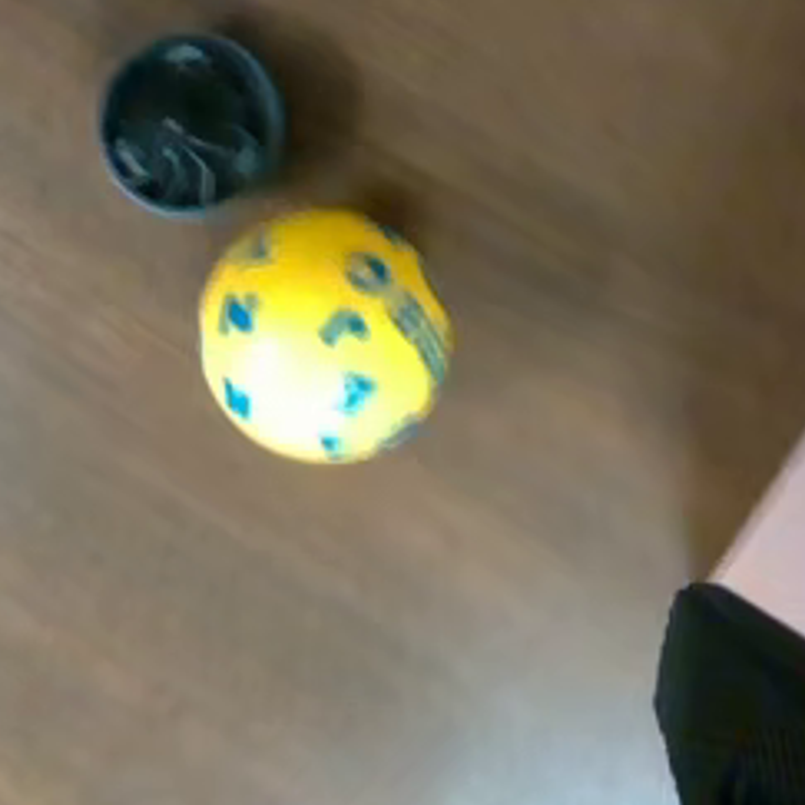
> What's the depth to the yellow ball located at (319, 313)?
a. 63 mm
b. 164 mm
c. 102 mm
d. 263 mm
d
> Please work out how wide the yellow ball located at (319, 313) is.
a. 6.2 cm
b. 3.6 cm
a
